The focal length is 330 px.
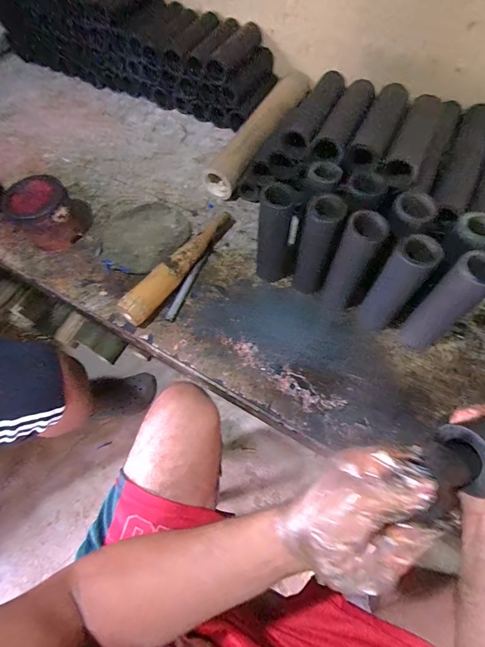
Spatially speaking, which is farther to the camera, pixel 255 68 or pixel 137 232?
pixel 255 68

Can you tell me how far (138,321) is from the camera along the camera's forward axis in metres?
0.545

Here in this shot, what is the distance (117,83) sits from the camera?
34.24 inches

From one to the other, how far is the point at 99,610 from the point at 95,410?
0.806 metres

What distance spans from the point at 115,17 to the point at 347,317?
0.864 meters

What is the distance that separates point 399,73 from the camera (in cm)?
69.3

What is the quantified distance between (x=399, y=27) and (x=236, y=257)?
0.559 metres

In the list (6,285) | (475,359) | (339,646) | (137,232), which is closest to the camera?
(339,646)

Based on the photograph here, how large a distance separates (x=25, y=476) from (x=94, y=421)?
24.2 centimetres

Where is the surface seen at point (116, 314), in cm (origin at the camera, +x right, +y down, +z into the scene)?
(-22.0, -1.5, 57.2)

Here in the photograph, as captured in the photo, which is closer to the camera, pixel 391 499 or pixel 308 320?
pixel 391 499

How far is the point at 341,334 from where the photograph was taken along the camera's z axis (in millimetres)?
560

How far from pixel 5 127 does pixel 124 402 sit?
2.729 ft

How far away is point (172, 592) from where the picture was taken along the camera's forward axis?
28.3 cm

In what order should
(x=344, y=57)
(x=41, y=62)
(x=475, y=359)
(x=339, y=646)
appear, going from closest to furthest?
1. (x=339, y=646)
2. (x=475, y=359)
3. (x=344, y=57)
4. (x=41, y=62)

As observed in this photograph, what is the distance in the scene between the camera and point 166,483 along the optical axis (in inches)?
16.48

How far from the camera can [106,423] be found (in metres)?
1.019

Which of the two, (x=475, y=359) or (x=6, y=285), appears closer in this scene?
(x=475, y=359)

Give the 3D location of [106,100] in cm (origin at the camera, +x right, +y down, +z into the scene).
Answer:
(-37.2, -60.7, 89.3)

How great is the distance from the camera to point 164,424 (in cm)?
43.3

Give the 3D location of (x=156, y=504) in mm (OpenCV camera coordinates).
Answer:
(-112, 235, 426)

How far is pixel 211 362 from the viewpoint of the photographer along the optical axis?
0.536 meters

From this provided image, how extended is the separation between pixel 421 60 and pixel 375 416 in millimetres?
705
